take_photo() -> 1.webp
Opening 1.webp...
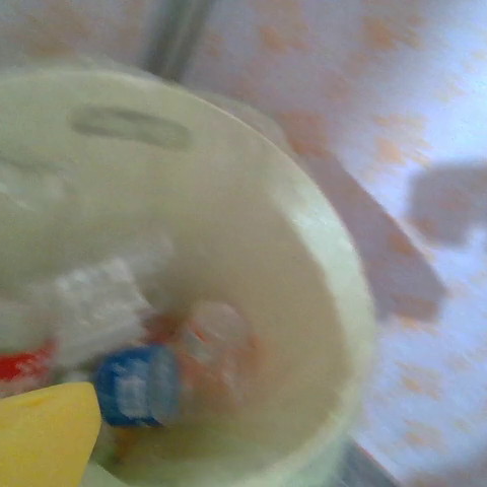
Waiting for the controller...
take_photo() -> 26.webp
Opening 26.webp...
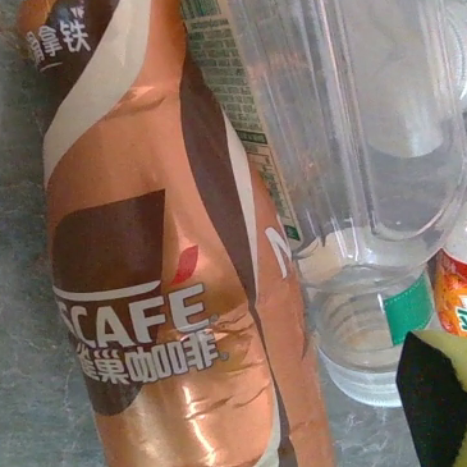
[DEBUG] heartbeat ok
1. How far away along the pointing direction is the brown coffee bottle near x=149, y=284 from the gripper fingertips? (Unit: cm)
Roughly 0.9 cm
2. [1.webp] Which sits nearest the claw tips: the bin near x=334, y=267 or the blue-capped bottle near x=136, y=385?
The bin
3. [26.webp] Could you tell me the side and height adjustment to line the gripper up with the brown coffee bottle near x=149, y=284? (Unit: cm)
0.5 cm to the left and 1.0 cm up
